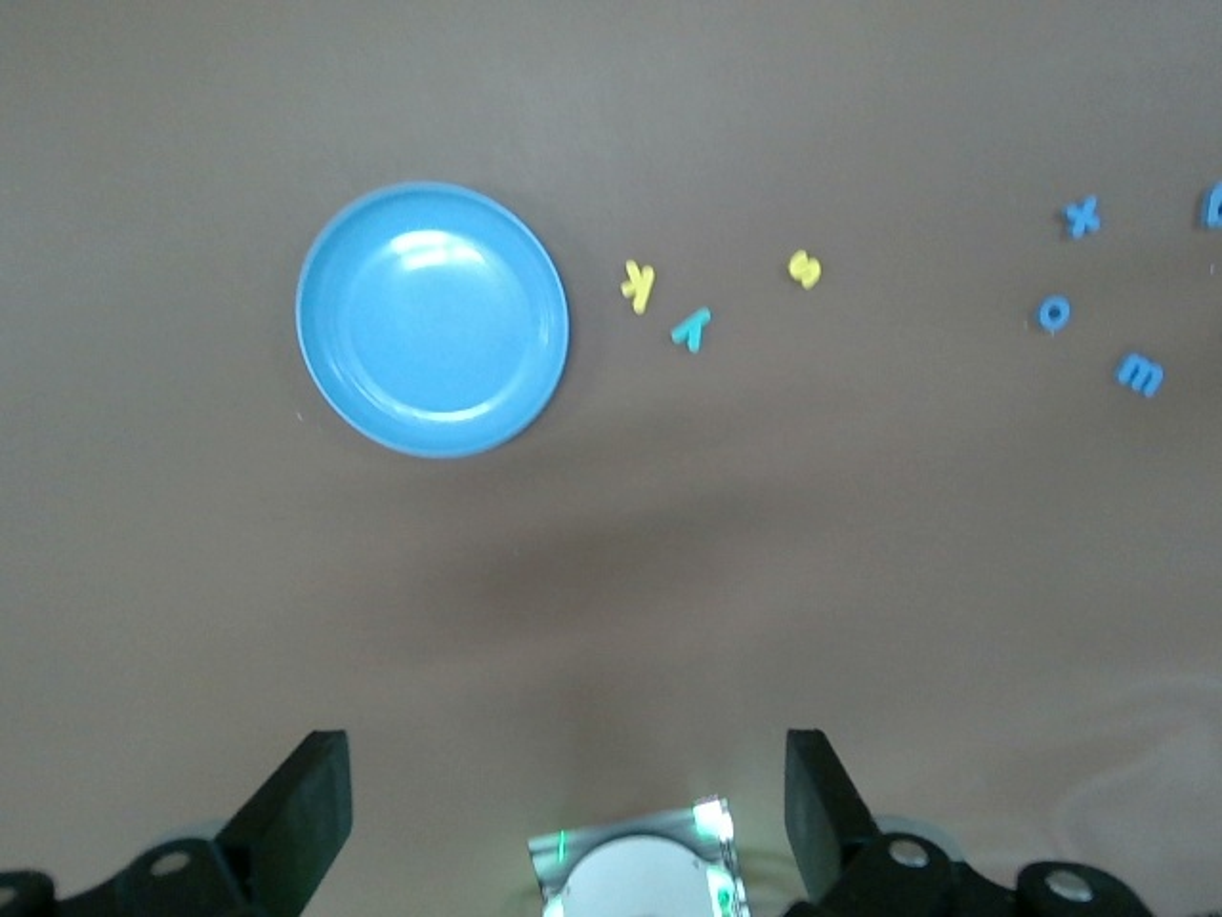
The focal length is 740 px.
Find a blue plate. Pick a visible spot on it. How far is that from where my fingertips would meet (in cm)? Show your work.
Where the fingertips would meet: at (570, 746), depth ≈ 16.4 cm
Blue plate: at (430, 295), depth ≈ 55.7 cm
Forward = object depth - fingertip depth = 55.7 - 16.4 = 39.3 cm
Right of the fingertips ≈ -13.0 cm
Down from the fingertips ≈ -19.2 cm
Straight-line distance = sqrt(forward^2 + right^2 + down^2) = sqrt(39.3^2 + (-13.0)^2 + (-19.2)^2) = 45.6 cm
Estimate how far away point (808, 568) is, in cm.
64.4
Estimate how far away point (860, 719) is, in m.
0.688
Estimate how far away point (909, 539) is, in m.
0.643
